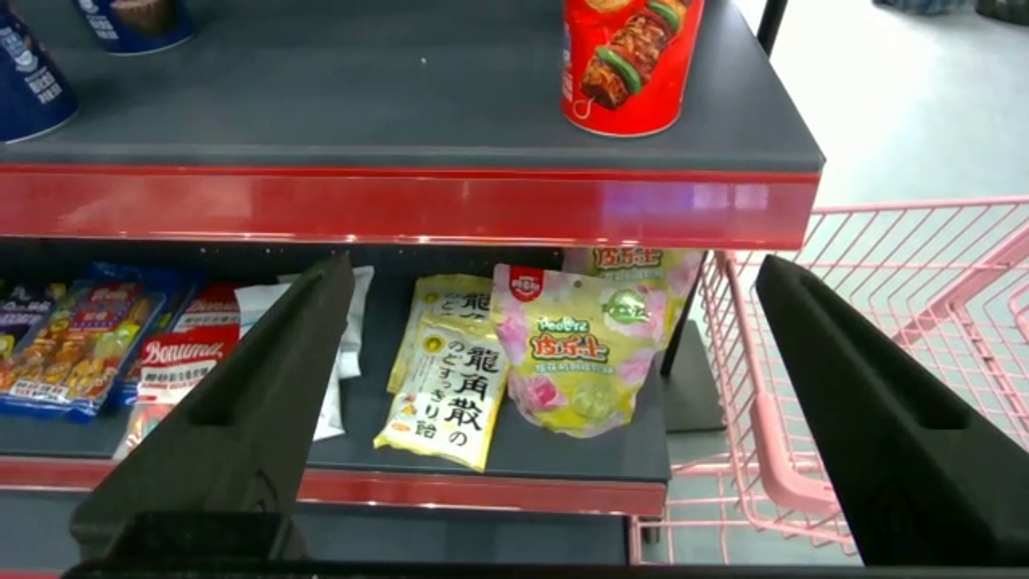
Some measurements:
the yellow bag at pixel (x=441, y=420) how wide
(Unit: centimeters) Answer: Around 12.4 centimeters, I'd say.
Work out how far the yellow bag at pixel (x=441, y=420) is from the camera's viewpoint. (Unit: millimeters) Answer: Estimated at 618 millimeters.
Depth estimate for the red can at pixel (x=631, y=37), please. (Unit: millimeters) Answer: That's 237 millimeters.
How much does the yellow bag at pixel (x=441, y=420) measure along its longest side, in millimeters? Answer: Roughly 180 millimeters at its longest.
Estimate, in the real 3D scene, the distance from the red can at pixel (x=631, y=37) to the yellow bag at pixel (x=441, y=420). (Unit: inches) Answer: Around 19.2 inches.
